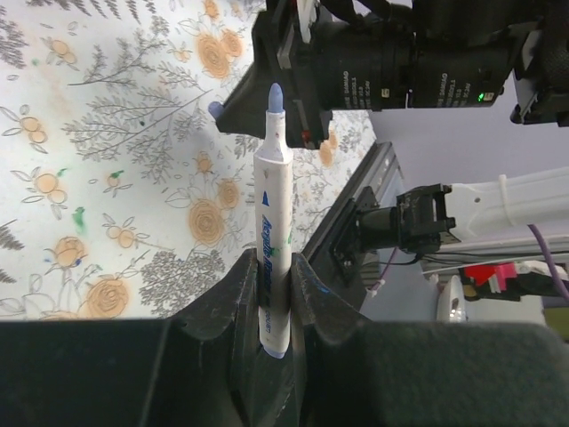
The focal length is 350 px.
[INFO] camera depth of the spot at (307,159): 47 cm
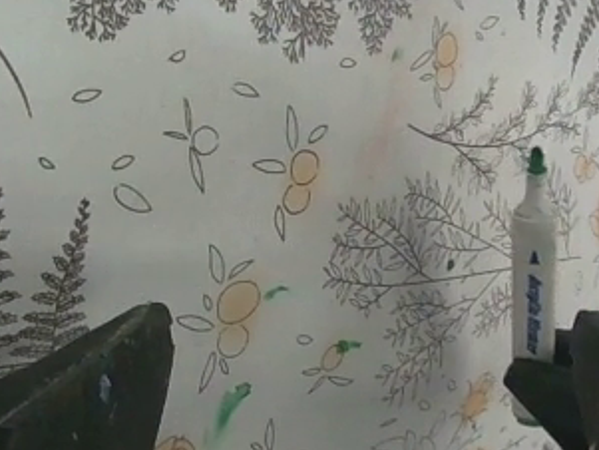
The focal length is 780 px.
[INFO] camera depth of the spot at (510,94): 25 cm
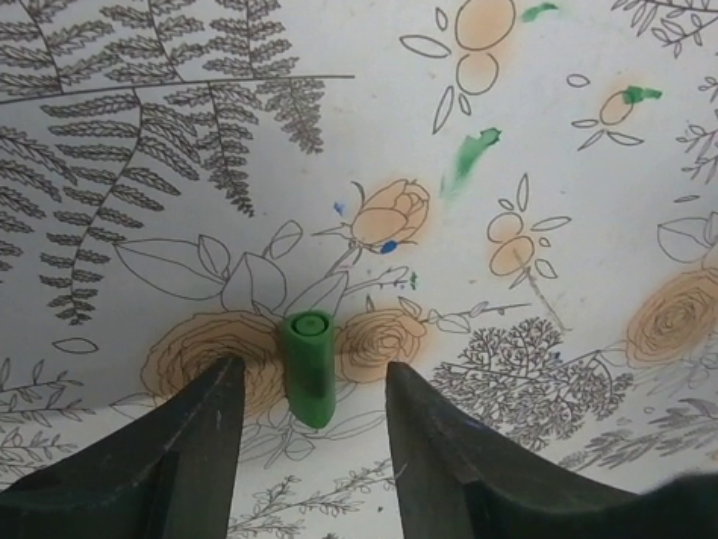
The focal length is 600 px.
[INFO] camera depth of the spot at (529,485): 7 cm
